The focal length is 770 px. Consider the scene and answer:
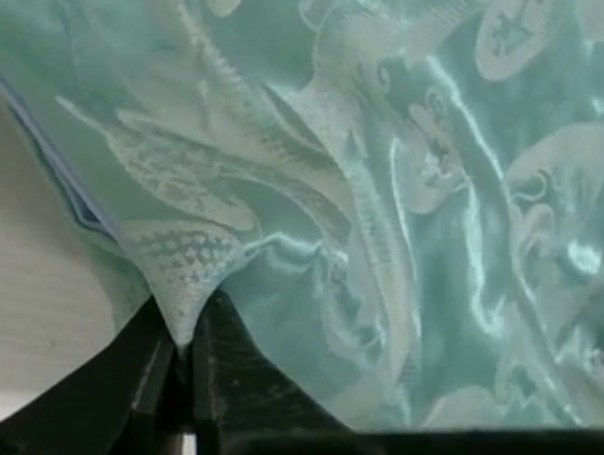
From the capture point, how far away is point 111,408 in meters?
0.085

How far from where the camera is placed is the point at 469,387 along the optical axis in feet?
1.331

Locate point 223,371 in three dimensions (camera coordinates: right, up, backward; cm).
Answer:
(-1.0, -1.8, -9.8)

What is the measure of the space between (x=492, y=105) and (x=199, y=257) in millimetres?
274

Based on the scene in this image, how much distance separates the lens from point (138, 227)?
13.9 cm

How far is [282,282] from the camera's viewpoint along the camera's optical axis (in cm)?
19.6

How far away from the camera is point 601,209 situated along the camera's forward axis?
0.501 m

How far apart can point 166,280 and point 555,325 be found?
1.290 feet

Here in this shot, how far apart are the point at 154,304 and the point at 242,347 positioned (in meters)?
0.026

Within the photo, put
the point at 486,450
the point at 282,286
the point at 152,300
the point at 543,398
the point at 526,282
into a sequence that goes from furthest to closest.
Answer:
the point at 543,398 > the point at 526,282 > the point at 282,286 > the point at 152,300 > the point at 486,450

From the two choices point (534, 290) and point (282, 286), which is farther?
point (534, 290)

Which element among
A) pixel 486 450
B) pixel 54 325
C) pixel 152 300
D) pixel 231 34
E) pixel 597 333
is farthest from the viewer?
pixel 597 333

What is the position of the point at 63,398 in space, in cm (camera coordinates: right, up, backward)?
(-2.8, -2.0, -8.8)

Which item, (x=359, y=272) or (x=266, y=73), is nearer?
(x=359, y=272)

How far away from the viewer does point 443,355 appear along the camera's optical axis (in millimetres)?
385

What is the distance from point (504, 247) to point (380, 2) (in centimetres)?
16.2

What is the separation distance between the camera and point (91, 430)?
0.078 m

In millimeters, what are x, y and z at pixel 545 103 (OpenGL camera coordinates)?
(130, 67, -428)

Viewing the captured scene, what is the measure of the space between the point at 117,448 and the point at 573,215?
43.9cm

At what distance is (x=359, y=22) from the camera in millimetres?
308

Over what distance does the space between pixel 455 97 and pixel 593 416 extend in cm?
28.1

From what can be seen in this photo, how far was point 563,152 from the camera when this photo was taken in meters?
0.452

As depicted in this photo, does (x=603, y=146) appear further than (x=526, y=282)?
Yes
